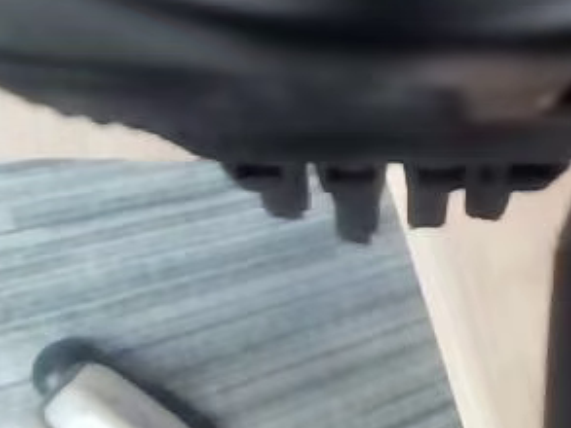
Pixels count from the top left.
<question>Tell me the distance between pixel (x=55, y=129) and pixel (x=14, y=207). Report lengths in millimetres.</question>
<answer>94mm or so.</answer>
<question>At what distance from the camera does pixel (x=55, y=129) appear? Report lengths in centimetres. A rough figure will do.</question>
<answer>50cm, roughly.</answer>
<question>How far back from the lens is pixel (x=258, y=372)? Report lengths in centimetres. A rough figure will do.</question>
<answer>Roughly 55cm from the viewpoint.</answer>
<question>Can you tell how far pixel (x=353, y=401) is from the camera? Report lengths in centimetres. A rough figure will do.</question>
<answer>Somewhere near 56cm.</answer>
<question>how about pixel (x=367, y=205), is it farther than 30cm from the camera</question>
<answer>nope</answer>
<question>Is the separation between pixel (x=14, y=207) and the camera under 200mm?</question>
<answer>nope</answer>
